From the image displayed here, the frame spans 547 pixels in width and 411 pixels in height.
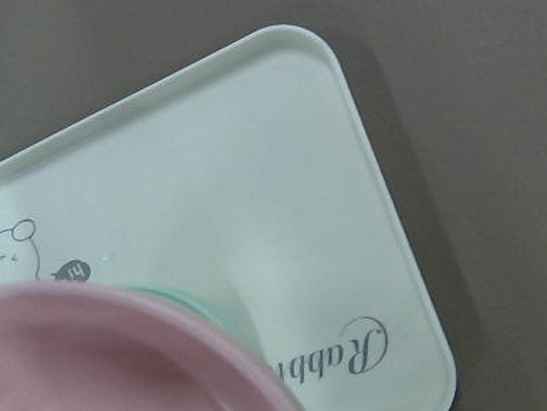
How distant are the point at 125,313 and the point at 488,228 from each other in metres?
0.180

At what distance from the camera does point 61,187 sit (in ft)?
1.304

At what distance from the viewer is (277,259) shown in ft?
1.139

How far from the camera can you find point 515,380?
0.305 meters

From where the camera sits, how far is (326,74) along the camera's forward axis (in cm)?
33.6

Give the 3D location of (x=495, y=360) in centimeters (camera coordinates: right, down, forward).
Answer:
(10.5, 7.4, 30.9)

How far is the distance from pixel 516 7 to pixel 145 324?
22.2cm

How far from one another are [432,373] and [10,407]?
193 mm

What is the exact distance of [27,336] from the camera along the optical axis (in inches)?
8.31

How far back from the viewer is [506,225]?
0.306 meters

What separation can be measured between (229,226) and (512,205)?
14.6cm

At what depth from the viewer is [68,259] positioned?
0.396 m

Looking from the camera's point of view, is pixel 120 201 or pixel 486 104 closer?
pixel 486 104

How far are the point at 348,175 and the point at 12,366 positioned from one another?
18.3cm

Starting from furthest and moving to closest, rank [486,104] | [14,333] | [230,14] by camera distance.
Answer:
[230,14] > [486,104] > [14,333]

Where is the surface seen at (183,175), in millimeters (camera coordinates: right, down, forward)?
(-50, -17, 367)

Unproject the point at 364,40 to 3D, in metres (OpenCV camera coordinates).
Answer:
(0.046, -0.083, 0.330)

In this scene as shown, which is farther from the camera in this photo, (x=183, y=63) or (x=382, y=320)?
(x=183, y=63)

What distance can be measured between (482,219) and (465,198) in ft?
0.042

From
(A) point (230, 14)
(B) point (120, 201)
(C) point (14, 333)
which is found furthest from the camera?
(B) point (120, 201)

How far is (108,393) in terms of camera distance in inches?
8.52

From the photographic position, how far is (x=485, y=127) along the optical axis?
30.9 centimetres
